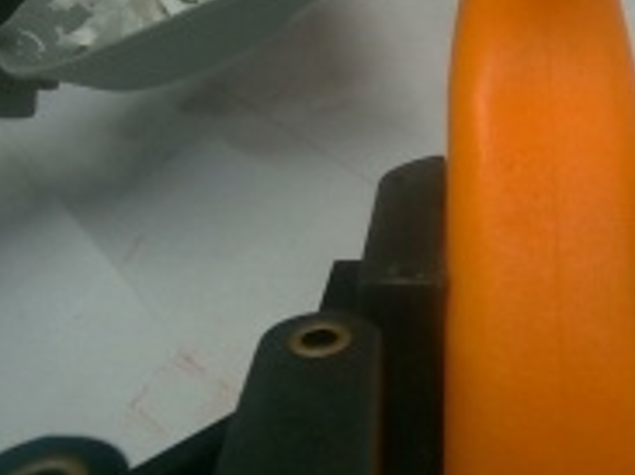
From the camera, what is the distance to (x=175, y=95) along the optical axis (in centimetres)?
40.7

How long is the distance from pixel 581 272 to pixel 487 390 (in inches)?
0.60

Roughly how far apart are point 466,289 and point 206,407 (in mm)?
198

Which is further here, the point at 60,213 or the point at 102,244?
the point at 60,213

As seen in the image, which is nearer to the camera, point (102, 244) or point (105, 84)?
point (105, 84)

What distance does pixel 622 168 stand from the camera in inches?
3.06

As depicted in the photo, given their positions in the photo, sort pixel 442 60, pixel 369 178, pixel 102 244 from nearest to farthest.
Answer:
1. pixel 369 178
2. pixel 442 60
3. pixel 102 244

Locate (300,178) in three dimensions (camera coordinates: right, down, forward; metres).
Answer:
(-0.006, -0.025, 0.317)

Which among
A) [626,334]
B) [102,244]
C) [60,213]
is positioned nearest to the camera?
[626,334]

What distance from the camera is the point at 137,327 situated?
0.306 m

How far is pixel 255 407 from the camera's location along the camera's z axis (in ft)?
0.215

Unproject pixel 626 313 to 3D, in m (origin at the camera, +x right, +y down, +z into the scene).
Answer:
(0.031, 0.008, 0.072)

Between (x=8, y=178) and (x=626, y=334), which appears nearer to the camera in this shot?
(x=626, y=334)

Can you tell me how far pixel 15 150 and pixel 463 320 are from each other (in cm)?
41.1

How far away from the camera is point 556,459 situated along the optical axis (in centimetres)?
6.9

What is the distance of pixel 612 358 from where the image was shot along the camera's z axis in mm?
71

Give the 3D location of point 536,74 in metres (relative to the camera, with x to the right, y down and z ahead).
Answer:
(0.025, -0.019, 0.083)

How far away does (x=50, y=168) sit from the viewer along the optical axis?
41.4cm

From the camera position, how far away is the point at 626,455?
6.8 cm

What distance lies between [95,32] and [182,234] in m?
0.088

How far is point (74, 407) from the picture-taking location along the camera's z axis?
293mm

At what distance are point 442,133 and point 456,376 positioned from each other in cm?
22.9
